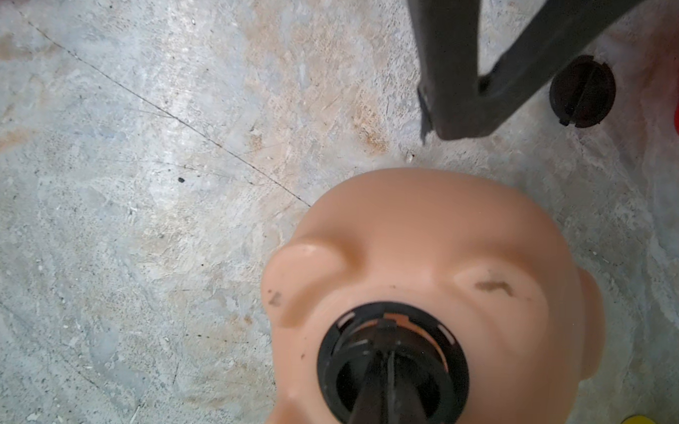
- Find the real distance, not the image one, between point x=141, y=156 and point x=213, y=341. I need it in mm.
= 103
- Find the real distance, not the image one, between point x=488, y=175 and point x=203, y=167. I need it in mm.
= 156
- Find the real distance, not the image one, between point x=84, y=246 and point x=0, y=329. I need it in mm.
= 63
